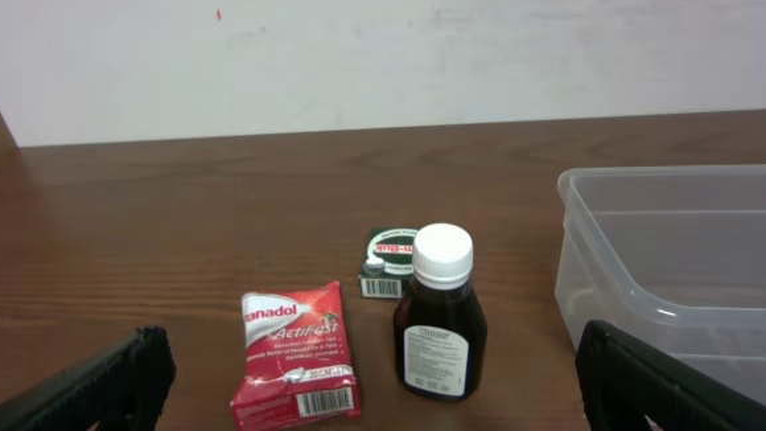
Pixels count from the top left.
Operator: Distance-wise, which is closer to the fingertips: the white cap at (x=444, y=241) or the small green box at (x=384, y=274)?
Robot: white cap
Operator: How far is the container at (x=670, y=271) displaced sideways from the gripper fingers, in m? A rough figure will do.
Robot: right: 0.23
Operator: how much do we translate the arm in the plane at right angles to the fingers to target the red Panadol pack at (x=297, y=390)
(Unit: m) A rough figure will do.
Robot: left: 0.04; down: 0.13
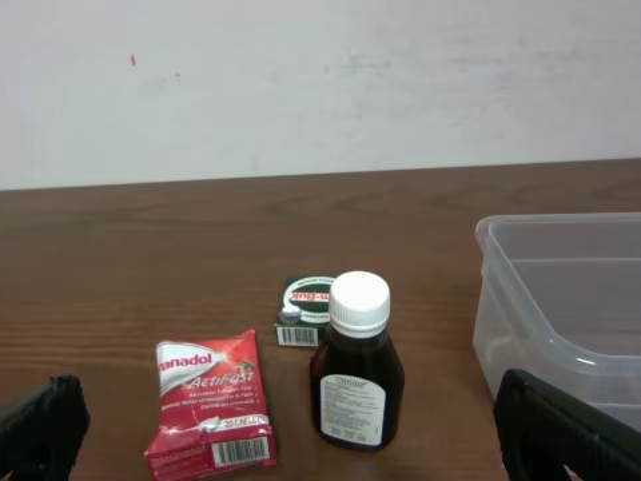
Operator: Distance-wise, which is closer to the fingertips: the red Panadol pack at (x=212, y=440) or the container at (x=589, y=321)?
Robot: red Panadol pack
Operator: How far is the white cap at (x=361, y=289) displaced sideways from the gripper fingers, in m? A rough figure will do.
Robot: right: 0.04
